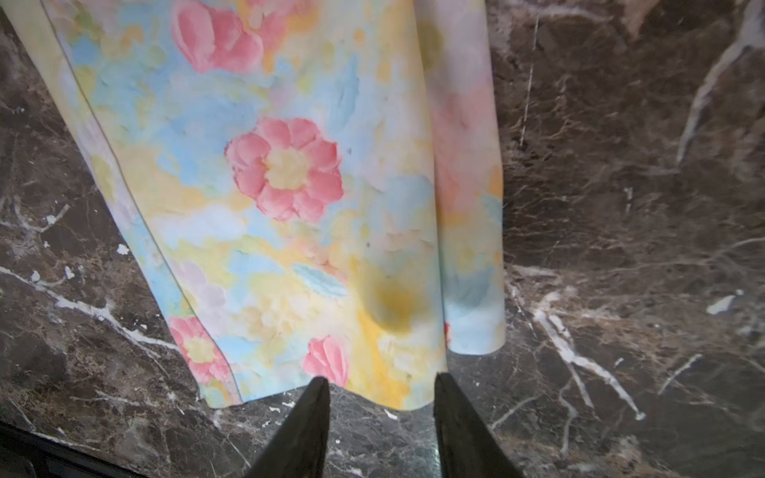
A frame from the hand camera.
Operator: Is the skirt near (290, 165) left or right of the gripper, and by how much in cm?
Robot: 4.0 cm to the left
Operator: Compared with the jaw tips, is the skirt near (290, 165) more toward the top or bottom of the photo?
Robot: Top
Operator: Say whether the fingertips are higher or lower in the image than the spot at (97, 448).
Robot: Higher
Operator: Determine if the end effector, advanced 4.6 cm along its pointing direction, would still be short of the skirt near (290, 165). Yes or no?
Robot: Yes
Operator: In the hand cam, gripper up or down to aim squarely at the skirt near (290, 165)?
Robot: Up
